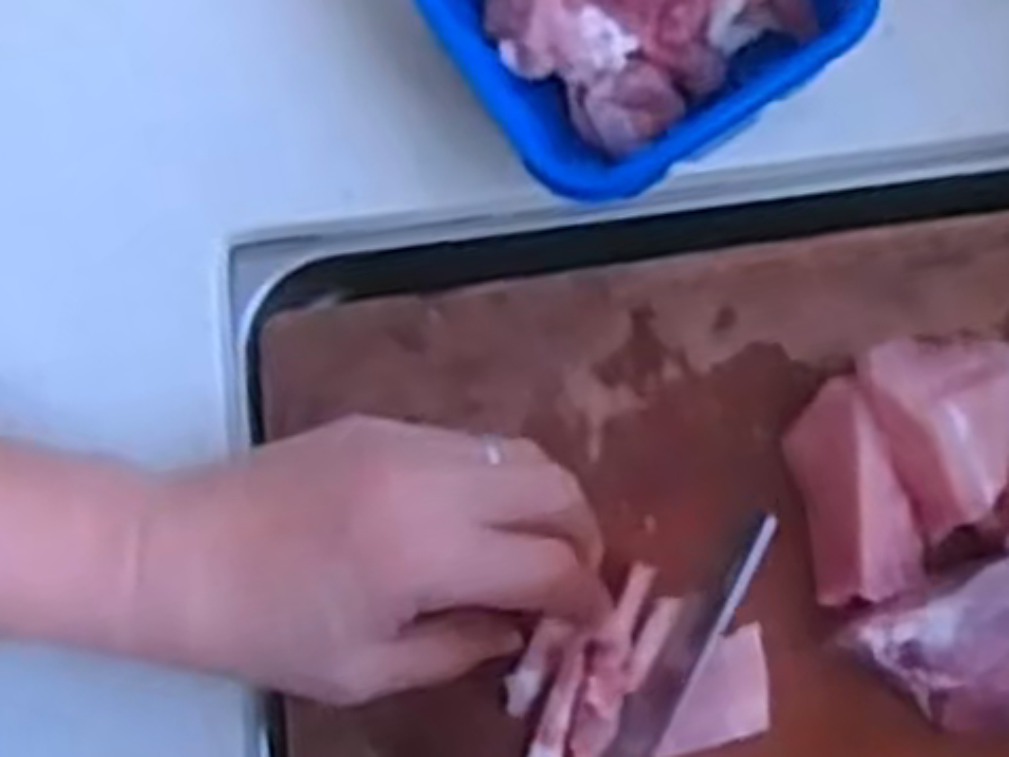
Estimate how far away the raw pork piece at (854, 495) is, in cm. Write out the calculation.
Endpoints: (826, 382), (878, 606)
Physical size ≈ 7.4 cm
Size in pixels = √((878 − 826)² + (606 − 382)²) = 230 px
Focal length ≈ 1590 px
Depth = focal length × physical size / size in pixels = 1590 × 7.4 / 230 = 51.2 cm
